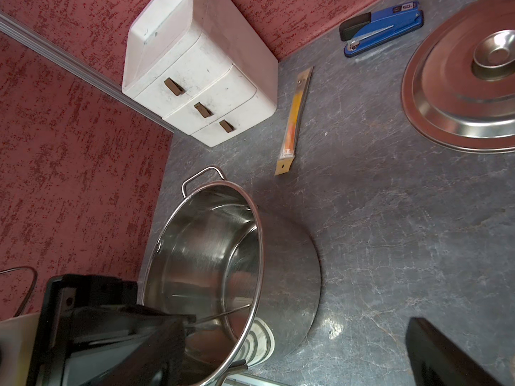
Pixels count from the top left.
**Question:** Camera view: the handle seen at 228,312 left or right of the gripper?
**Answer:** Left

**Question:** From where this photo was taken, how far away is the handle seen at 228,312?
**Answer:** 48 centimetres

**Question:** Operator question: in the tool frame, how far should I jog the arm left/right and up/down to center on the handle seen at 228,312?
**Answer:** 13 centimetres left / 32 centimetres down

